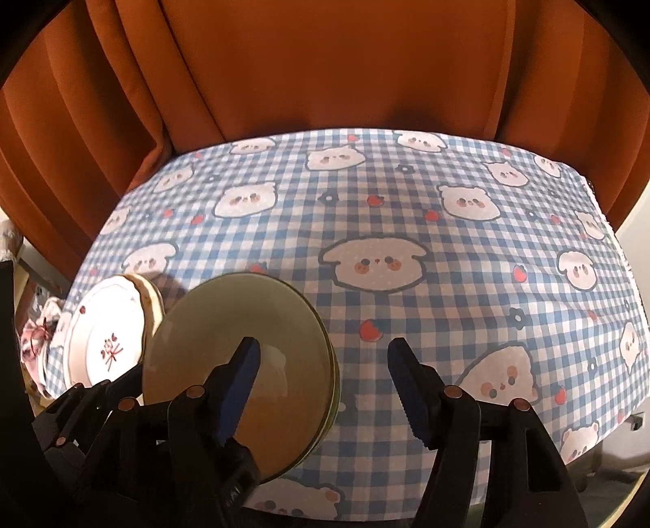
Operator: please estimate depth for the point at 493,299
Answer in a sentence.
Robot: From the lens, the point at 493,299 is about 232 mm away.
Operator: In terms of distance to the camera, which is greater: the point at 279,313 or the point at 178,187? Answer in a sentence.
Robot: Of the point at 279,313 and the point at 178,187, the more remote from the camera is the point at 178,187.
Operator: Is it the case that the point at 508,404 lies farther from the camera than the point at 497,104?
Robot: no
